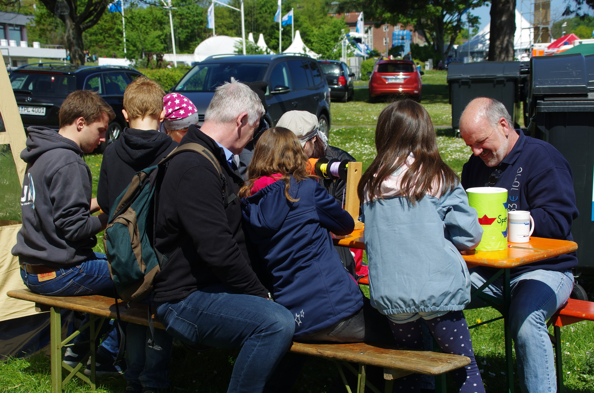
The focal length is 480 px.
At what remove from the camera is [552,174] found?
2648mm

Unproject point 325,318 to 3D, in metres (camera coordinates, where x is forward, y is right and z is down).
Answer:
(2.27, 0.14, 0.58)

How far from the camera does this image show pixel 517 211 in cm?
244

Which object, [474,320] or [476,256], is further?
[474,320]

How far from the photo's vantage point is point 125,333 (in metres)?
2.99

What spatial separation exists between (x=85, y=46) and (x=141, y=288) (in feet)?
188

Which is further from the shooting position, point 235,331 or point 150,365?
point 150,365

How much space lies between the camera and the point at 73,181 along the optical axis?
2699mm

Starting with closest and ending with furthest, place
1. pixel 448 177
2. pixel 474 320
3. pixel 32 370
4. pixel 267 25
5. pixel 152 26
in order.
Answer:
pixel 448 177, pixel 32 370, pixel 474 320, pixel 152 26, pixel 267 25

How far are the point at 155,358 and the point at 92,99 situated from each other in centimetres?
162

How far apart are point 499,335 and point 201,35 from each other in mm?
81942

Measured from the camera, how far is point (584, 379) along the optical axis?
301cm

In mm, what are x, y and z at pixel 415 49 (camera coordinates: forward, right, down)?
(59312, 14699, -18310)

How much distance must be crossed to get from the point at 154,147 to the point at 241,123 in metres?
0.65

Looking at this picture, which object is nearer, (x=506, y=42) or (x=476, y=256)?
(x=476, y=256)

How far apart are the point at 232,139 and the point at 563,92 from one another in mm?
2446

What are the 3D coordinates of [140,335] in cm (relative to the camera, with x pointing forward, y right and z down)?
(285, -93, 83)

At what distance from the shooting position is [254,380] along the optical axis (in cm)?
225

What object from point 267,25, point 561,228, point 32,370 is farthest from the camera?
point 267,25

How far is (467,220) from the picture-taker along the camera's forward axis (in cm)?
216

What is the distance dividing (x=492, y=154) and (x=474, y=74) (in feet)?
26.9

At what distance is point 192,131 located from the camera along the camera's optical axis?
2.43 metres

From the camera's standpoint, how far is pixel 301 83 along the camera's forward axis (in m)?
9.99
